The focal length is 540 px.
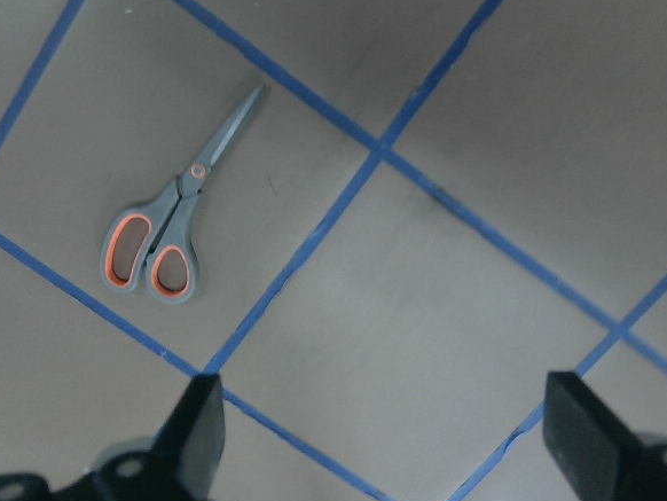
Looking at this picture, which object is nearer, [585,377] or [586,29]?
[586,29]

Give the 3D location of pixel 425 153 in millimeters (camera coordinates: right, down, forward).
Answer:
(68, -72, 392)

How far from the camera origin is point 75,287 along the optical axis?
43.8cm

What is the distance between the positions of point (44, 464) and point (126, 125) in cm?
31.2

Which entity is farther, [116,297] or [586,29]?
[116,297]

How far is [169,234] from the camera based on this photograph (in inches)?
16.15

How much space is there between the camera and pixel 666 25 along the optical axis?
36.0 centimetres

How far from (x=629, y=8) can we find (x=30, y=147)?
446 mm

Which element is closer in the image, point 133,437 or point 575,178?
point 575,178

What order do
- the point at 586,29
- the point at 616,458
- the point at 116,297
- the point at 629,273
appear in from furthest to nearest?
the point at 116,297 > the point at 629,273 > the point at 586,29 > the point at 616,458

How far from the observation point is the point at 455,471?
45.1 centimetres

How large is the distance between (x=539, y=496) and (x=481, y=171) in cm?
28.1

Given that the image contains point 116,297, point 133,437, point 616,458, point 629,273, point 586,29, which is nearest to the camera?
point 616,458

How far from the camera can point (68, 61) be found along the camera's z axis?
1.304ft

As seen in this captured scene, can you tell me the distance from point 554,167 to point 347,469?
0.297 m

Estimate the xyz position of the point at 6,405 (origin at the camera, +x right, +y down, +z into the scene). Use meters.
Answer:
(-0.284, 0.135, 0.470)

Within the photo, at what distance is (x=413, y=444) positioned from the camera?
17.62 inches

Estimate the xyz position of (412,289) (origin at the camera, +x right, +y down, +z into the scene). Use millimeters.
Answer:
(61, 30, 417)

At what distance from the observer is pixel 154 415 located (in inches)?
18.16

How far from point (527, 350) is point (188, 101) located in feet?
1.059

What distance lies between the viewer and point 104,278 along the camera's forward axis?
42.9 centimetres

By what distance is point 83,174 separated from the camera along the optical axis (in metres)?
0.416

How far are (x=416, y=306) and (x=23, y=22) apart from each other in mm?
360
